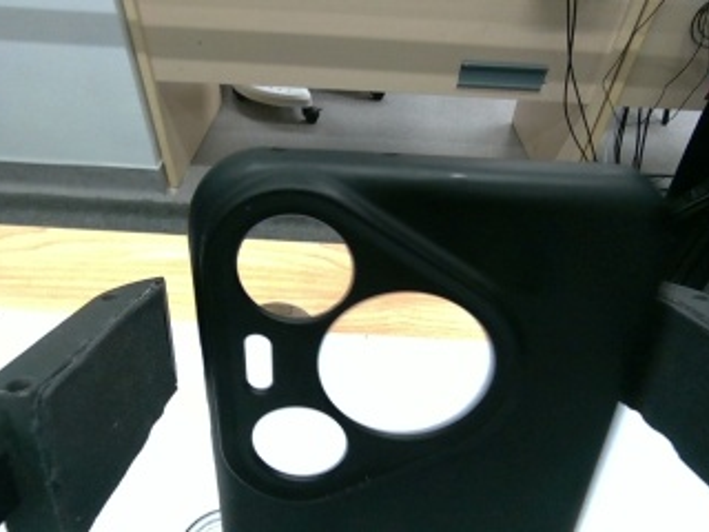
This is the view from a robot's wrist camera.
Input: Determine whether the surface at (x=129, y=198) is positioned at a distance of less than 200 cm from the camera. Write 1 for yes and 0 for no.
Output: 1
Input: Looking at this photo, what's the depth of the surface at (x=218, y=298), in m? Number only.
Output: 0.081
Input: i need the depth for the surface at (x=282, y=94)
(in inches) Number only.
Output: 67.4
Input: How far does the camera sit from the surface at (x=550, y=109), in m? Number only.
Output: 1.296
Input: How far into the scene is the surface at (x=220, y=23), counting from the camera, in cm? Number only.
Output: 114.2
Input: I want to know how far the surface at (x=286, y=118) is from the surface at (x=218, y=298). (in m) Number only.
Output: 1.841
